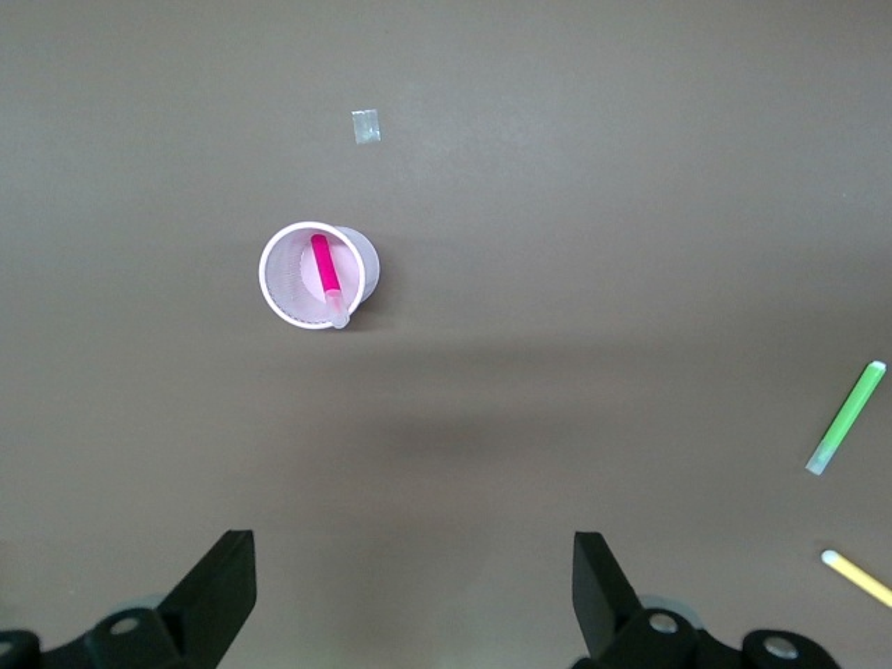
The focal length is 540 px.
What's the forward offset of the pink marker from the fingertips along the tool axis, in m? 0.287
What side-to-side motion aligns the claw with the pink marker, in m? 0.082 to the left
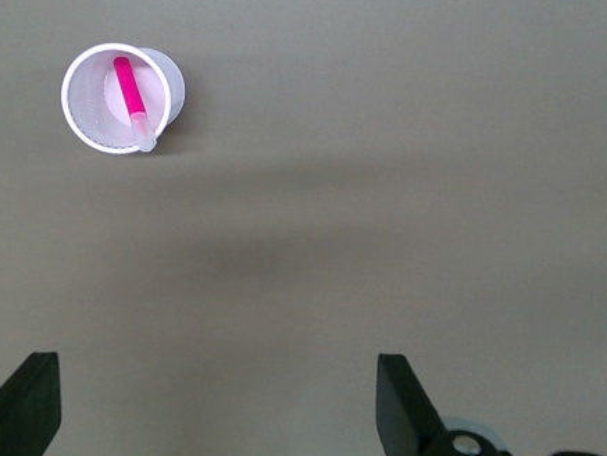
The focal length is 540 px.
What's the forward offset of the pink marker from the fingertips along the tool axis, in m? 0.276
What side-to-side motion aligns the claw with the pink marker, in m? 0.079 to the left
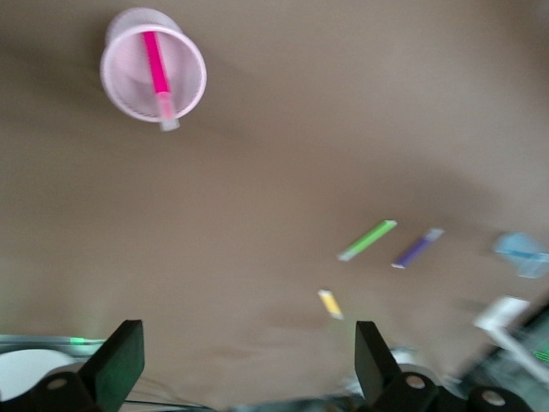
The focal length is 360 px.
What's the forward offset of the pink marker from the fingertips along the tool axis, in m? 0.200
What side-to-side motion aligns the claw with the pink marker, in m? 0.093 to the left
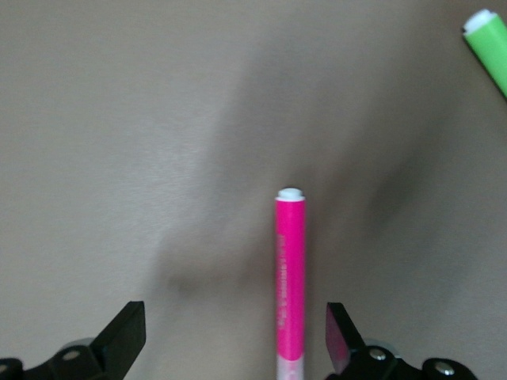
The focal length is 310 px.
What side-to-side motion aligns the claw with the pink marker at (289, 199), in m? 0.028 to the right
